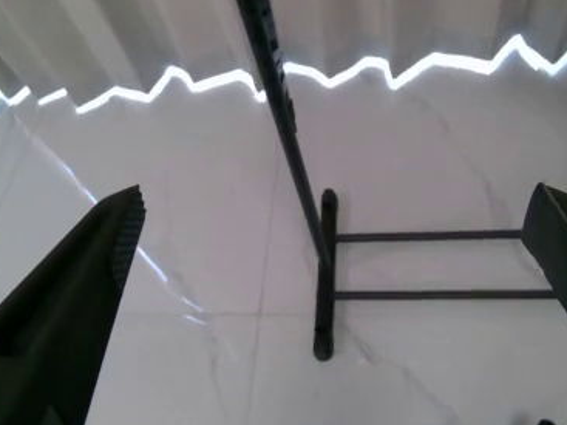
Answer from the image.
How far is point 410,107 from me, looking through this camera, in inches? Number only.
51.4
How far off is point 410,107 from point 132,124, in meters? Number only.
0.770
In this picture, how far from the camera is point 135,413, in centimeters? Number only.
103.8
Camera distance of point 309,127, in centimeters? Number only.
132.9
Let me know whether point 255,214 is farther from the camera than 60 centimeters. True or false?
true
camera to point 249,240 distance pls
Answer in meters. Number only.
1.196
